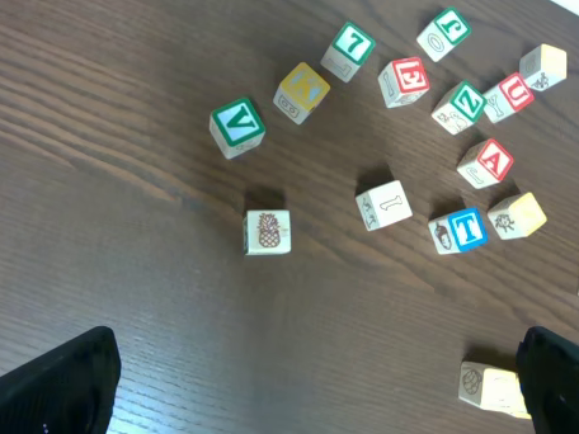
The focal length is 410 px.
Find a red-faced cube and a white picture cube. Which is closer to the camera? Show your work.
Red-faced cube: at (485, 163), depth ≈ 35.2 cm
White picture cube: at (384, 206), depth ≈ 31.8 cm
Compare the depths: 31.8 < 35.2
Closer: white picture cube
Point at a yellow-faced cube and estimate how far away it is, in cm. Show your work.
Pixel: (302, 90)
Endpoints: (283, 112), (317, 74)
Apparent size = √((317 - 283)² + (112 - 74)²) = 51 px
Actual size ≈ 4.0 cm
Distance = focal length · actual size / apparent size = 410 · 4.0 / 51 = 32.2 cm
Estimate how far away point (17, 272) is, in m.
0.270
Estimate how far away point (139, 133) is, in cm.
30.7
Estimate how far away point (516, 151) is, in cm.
40.2
